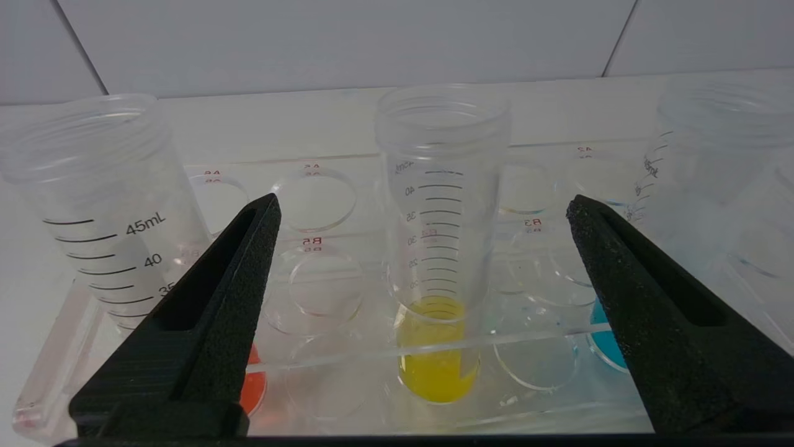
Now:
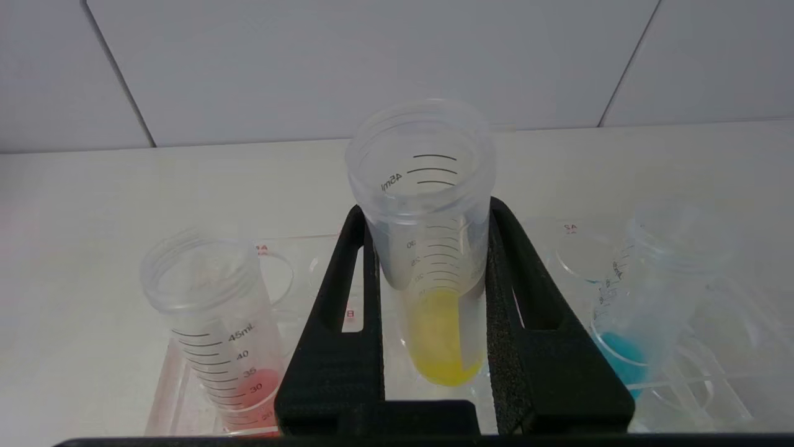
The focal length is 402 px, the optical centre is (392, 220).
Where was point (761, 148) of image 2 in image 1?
out of view
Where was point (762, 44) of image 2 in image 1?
out of view
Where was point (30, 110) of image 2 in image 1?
out of view
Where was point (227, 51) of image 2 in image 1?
out of view
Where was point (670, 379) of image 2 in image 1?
hidden
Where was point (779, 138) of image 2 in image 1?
out of view
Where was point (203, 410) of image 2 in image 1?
hidden
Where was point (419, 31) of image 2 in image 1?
out of view
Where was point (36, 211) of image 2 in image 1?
out of view
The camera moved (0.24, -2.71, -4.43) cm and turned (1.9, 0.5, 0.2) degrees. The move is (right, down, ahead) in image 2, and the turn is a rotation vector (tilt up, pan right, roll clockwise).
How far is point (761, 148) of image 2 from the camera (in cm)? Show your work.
Same point in image 1: out of view, so can't triangulate
Estimated depth ≈ 35.0 cm
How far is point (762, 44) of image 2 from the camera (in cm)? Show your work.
Same point in image 1: out of view, so can't triangulate
Estimated depth ≈ 30.8 cm
